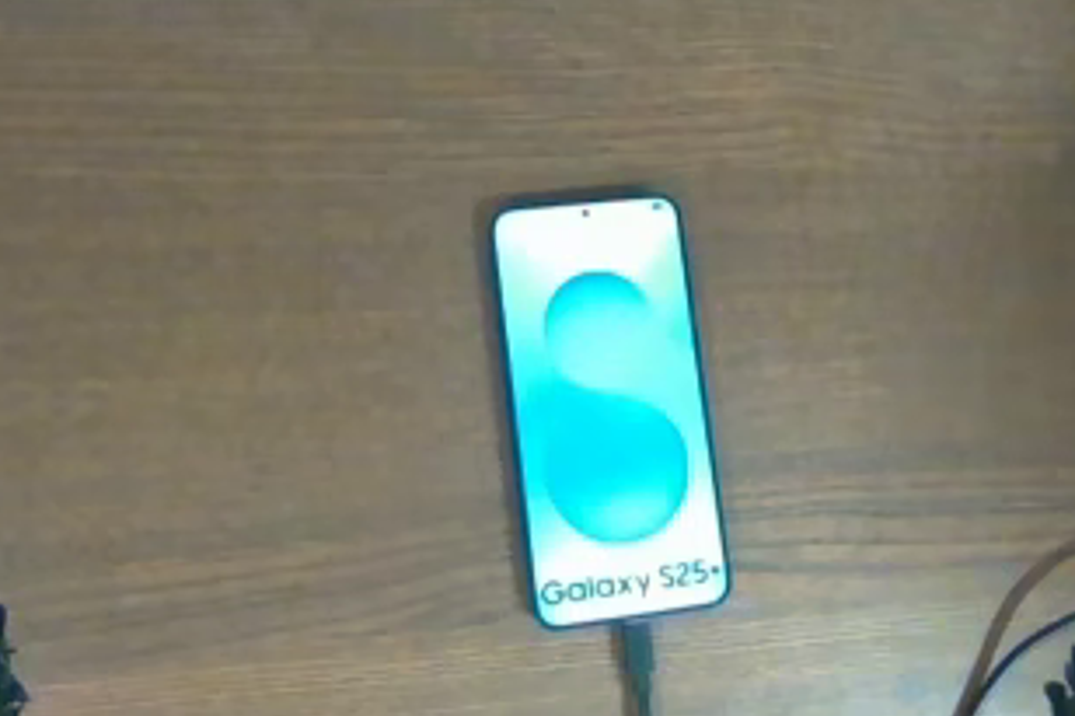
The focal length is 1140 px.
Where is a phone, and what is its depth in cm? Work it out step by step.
Location: (629, 560)
Edge pixels: (577, 199), (635, 617)
Size in pixels = sqrt((635 - 577)**2 + (617 - 199)**2) = 422 px
Physical size ~ 16.0 cm
Distance = focal length * physical size / size in pixels = 1140 * 16.0 / 422 = 43.2 cm
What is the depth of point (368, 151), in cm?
44.0
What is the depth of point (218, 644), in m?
0.40
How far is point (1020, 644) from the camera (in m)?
0.45
